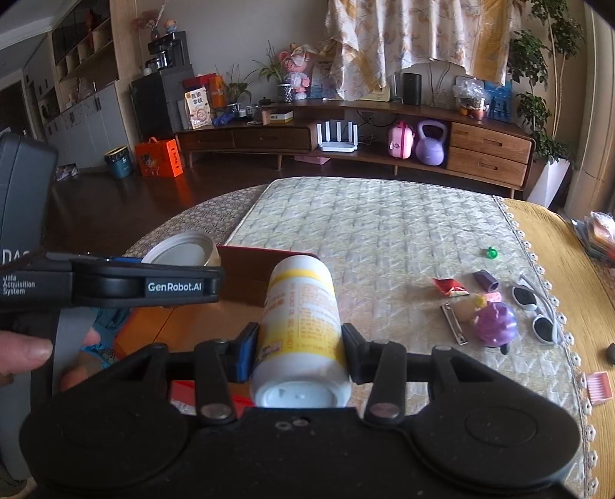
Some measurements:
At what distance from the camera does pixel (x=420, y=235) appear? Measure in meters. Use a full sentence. The camera is separated from pixel (x=420, y=235) by 0.439 metres.
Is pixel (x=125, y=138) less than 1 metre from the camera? no
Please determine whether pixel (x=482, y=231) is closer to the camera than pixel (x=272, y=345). no
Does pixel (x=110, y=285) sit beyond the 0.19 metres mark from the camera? no
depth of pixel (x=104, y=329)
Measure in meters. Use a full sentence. In camera coordinates, pixel (x=104, y=329) has a depth of 0.296 metres.
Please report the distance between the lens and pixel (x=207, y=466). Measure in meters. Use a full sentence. The picture puts pixel (x=207, y=466) at a depth of 0.040 metres.
